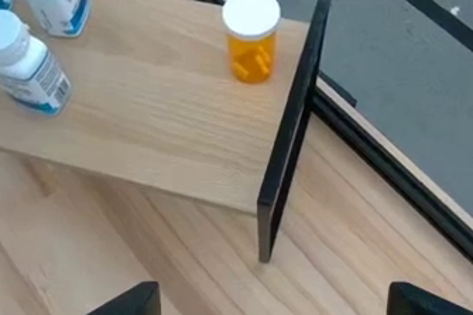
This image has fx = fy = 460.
Operator: What lateral and vertical jog brings the TCP onto the line toward the white-capped bottle at (16, 55)? Roughly is fine.
Robot: Left by 18 cm, up by 5 cm.
Operator: Need depth of the orange medicine bottle at (250, 12) from the camera. Roughly is fine.
Robot: 35 cm.
Operator: Along the tool's pointing axis, how far past the tip is the white-capped bottle at (16, 55)? Roughly is fine.
Robot: 27 cm.
Operator: In the image from the wrist camera, what shift lines the gripper up on the orange medicine bottle at (250, 12)? Roughly is fine.
Robot: Left by 0 cm, up by 8 cm.
